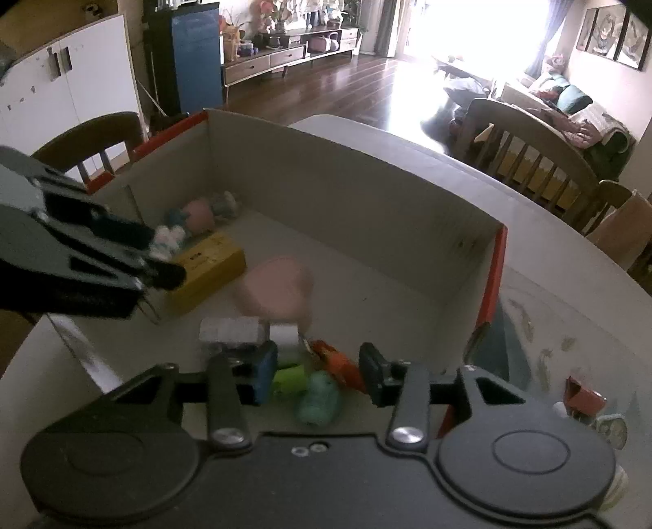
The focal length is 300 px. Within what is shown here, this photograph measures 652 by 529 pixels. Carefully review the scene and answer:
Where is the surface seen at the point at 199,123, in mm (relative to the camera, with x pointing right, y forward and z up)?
(-114, 244, 147)

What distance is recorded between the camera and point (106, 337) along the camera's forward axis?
21.7 centimetres

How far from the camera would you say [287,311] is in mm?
225

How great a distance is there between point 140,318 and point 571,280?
1.654ft

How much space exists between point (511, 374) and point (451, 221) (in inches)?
6.16

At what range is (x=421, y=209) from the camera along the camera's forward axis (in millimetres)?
213

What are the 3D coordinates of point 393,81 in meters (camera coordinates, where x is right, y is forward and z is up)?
(0.860, 2.909, 2.296)

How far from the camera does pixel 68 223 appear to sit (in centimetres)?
13.9

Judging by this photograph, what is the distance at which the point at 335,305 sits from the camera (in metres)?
0.256

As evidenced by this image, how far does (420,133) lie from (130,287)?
2499mm

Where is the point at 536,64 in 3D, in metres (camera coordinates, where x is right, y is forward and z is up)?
(3.029, 2.600, 3.008)

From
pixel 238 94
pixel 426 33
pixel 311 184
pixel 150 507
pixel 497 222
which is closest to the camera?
pixel 150 507

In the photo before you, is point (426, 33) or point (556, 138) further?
point (426, 33)

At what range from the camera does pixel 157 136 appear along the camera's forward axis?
0.214 meters

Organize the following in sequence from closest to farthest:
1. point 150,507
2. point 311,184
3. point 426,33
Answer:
point 150,507 < point 311,184 < point 426,33

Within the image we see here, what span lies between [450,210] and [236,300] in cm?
18.2

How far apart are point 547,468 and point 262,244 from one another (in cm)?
27.9

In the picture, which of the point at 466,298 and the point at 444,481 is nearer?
the point at 444,481

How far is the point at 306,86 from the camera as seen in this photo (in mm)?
2499

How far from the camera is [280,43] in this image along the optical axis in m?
2.248

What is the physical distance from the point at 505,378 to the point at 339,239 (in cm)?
20.4

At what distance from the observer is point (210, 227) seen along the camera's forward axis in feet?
0.922

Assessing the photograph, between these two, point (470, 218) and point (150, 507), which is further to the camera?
point (470, 218)
